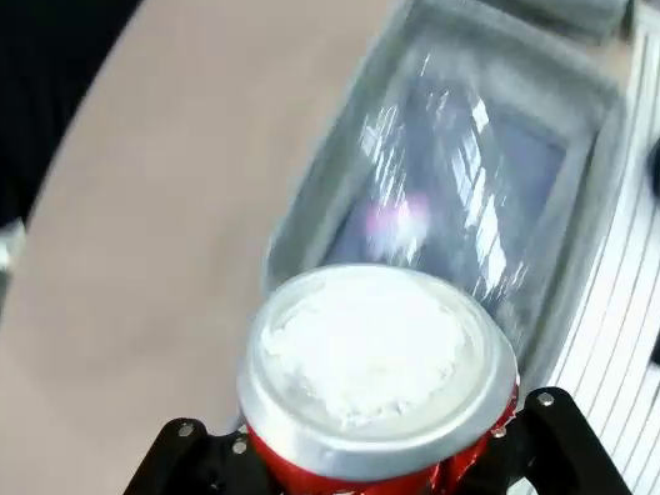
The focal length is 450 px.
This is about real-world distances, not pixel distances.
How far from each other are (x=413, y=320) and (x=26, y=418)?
1.807 feet

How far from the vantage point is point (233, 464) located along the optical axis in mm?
100

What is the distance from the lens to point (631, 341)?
484 millimetres

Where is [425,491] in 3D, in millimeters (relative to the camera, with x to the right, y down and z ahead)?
(21, 55, 91)

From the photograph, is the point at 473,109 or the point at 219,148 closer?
the point at 473,109

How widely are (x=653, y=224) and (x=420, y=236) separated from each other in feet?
1.220

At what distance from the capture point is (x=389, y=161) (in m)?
0.411

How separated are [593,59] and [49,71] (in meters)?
0.645

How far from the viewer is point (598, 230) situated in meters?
0.310

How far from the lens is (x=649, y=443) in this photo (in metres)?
0.453

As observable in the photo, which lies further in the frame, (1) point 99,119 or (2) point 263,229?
(1) point 99,119

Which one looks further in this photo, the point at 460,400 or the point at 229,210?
the point at 229,210

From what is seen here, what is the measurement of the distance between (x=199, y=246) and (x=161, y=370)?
0.430 ft

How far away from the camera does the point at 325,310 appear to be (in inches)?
4.57

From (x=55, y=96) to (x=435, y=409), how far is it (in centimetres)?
60.0

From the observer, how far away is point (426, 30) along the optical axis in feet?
1.233

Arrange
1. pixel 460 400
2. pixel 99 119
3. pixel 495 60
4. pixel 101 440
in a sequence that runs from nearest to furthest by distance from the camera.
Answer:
pixel 460 400 < pixel 495 60 < pixel 101 440 < pixel 99 119

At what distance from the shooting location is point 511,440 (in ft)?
0.331

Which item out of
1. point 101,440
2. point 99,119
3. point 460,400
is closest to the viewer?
point 460,400

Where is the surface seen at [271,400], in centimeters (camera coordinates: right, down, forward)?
(-1.3, 3.5, 9.8)

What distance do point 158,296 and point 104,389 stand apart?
12.3 cm

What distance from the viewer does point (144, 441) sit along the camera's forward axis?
41.7 centimetres

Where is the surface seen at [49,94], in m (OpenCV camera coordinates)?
(-0.364, -0.200, 0.487)
